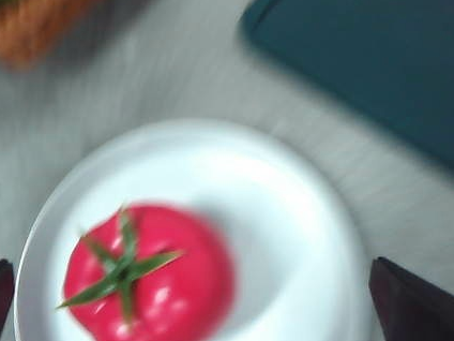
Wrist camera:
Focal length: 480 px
If the photo were flipped vertically, which side would the tomato at (x=148, y=282) be on, left or right? Answer in JSON.
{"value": "left"}
After the wrist spins the camera 180 degrees about its viewing axis, where does the tomato at (x=148, y=282) appear, left or right? Answer in JSON.
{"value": "right"}
